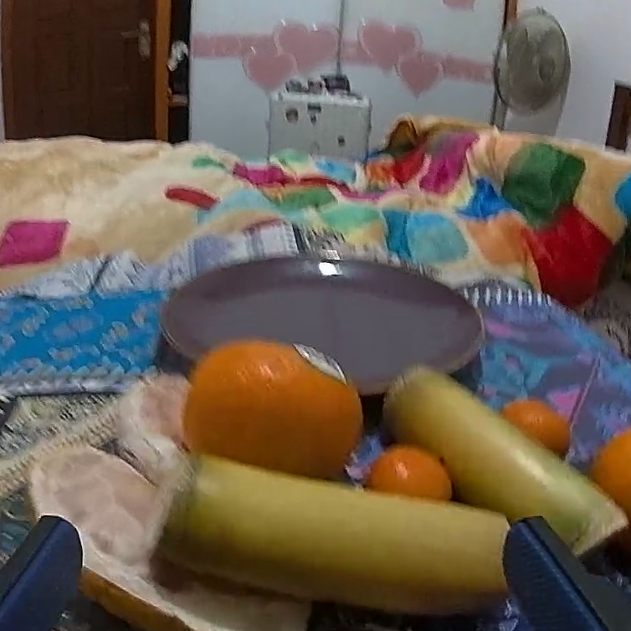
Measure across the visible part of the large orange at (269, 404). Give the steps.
Actual size: about 6.2 cm
Endpoints: (190, 389), (362, 423)
Apparent size = sqrt((362 - 190)^2 + (423 - 389)^2) = 175 px
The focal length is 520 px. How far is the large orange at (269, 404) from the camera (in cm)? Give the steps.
Depth = focal length * actual size / apparent size = 520 * 6.2 / 175 = 18.4 cm
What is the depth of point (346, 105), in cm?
162.3
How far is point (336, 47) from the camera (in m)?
1.811
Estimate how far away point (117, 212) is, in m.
0.604
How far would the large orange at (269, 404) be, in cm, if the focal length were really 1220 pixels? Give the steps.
Depth = focal length * actual size / apparent size = 1220 * 6.2 / 175 = 43.2 cm
